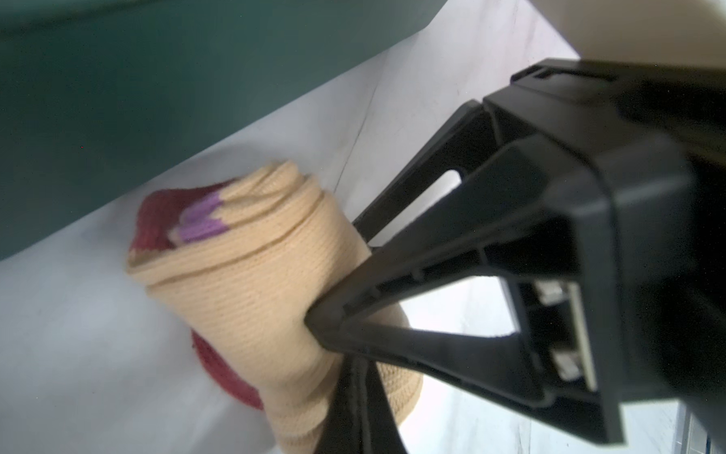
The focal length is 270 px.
I want to know how far the point at (77, 392) is from the camera.
Answer: Approx. 87 mm
Estimate how far from the lens the point at (92, 368) is.
Answer: Approx. 90 mm
Tell me if the point at (416, 186) is farther away than the point at (184, 275). Answer yes or no.
Answer: Yes
Compute the depth of the point at (297, 333) in camera coordinates.
Answer: Approx. 85 mm
Measure the straight-line distance from the point at (416, 186) to the point at (62, 240).
Answer: Approx. 127 mm
The point at (92, 368) is how far from the point at (297, 333)?
Answer: Approx. 70 mm
